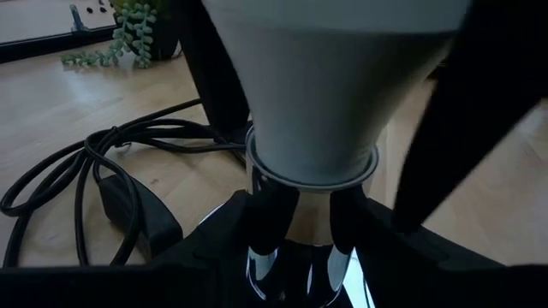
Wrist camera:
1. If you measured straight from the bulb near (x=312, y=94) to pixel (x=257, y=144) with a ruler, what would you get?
1.1 inches
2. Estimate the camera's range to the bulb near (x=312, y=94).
2.1 inches
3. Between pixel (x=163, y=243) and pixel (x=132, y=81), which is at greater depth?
pixel (x=132, y=81)
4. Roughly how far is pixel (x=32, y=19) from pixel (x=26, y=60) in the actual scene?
10.4 inches
